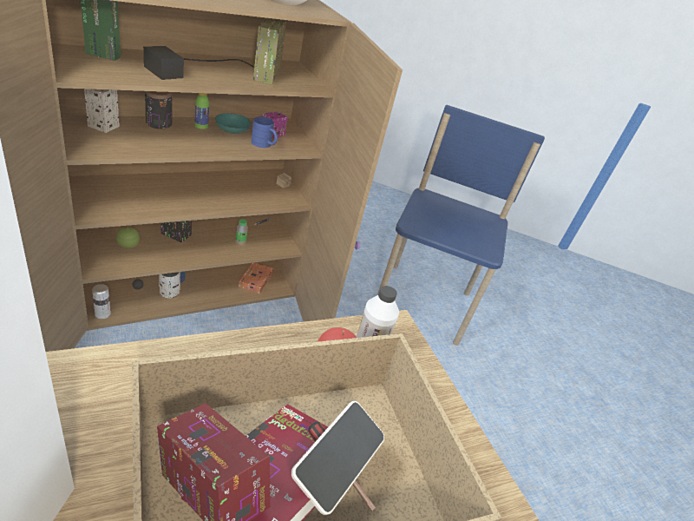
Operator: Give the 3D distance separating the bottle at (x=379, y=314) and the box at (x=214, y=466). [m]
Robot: 0.41 m
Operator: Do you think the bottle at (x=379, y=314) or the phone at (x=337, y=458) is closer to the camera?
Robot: the phone
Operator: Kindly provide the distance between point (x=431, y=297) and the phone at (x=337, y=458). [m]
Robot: 1.85 m
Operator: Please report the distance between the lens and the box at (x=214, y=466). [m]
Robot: 0.53 m
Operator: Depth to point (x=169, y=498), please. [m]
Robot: 0.65 m
